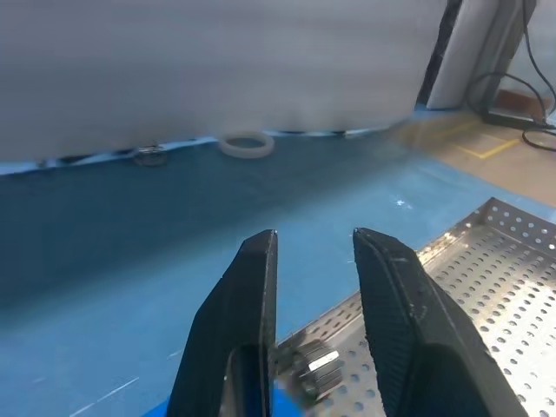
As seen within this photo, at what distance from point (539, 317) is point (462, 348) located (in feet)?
1.116

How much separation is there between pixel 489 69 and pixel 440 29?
0.198 metres

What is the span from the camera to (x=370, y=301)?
0.264 ft

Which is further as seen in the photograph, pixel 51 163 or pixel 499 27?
pixel 499 27

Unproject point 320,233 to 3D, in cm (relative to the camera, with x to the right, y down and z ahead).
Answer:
(4.7, 2.7, 38.2)

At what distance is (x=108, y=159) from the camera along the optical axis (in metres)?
0.470

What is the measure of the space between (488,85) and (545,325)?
83.1cm

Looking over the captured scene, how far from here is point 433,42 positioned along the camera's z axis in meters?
0.715

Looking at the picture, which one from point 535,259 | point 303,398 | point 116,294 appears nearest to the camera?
point 303,398

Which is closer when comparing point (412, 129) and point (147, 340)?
point (147, 340)

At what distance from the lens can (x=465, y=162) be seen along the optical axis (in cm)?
62.8

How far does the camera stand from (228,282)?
0.234 ft

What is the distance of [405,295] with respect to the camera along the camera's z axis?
2.59 inches

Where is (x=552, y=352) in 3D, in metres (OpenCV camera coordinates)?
(0.228, 0.120, 0.279)

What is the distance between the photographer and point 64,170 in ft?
1.422

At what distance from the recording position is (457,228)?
0.382 m

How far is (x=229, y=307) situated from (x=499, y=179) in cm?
64.1

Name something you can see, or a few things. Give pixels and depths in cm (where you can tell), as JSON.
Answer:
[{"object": "steel tray", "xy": [512, 270], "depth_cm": 36.9}, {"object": "blue worktop", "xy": [131, 252]}, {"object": "white tape ring", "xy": [245, 144]}]
